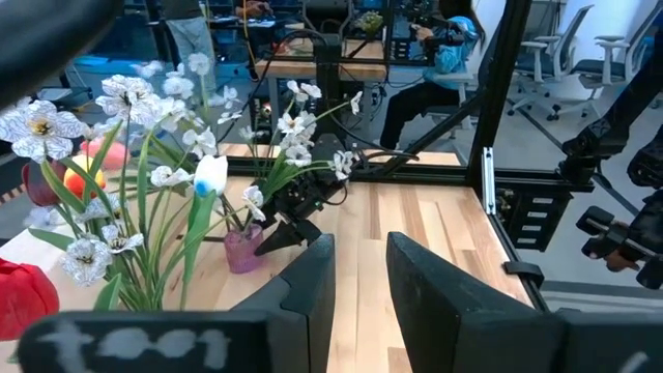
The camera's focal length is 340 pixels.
(1) With a dark bar growing down from the image's top, would the white tulip @ <210, 177> stay uncovered longer than the red tulip @ <28, 299>?
Solution: no
(2) Which way, left or right in the image, would the red tulip @ <28, 299> be shoved if the white tulip @ <210, 177> were pushed straight into it?
Solution: left
(3) If this were one lens of a stereo pair, which would show the smaller disparity between left and right images: the red tulip @ <28, 299> or the white tulip @ <210, 177>?
Solution: the white tulip
(4) Compared with the white tulip @ <210, 177>, which side edge of the frame is the red tulip @ <28, 299> closer to, left or right?
Solution: left
